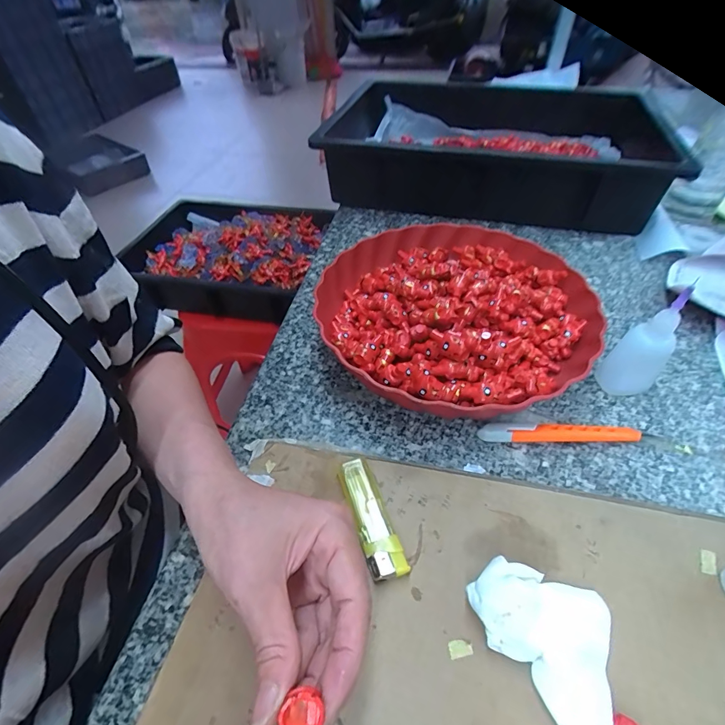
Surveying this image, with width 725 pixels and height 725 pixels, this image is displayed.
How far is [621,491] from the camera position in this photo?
0.919 ft

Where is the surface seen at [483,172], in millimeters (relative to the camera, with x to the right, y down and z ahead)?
(142, -224, 464)

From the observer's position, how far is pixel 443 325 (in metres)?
0.326

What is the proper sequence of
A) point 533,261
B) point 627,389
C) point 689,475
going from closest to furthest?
point 689,475, point 627,389, point 533,261

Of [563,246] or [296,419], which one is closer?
[296,419]

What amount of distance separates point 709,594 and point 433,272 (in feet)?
0.951

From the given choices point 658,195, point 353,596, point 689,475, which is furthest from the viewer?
point 658,195

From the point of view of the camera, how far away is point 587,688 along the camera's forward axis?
19.7 centimetres

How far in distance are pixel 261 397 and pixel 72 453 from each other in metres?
0.164

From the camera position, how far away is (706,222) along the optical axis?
0.505m

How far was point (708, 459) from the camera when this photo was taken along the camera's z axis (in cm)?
29.5

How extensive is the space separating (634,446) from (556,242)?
29.4 centimetres

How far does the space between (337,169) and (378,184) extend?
0.192 ft

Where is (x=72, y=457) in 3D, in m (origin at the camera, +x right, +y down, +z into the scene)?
(-0.140, 0.046, 0.190)

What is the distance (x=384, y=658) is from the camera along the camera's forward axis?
0.699 feet

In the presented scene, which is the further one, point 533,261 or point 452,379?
point 533,261

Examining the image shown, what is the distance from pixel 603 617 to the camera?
21.5 cm

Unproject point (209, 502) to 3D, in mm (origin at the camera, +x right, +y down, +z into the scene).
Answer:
(-81, 74, 207)

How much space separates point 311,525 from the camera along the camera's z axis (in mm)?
196

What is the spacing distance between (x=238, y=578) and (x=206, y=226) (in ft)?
2.898

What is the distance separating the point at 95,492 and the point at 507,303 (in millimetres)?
322

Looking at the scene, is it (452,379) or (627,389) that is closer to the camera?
(452,379)

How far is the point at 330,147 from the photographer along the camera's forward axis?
50.7 cm
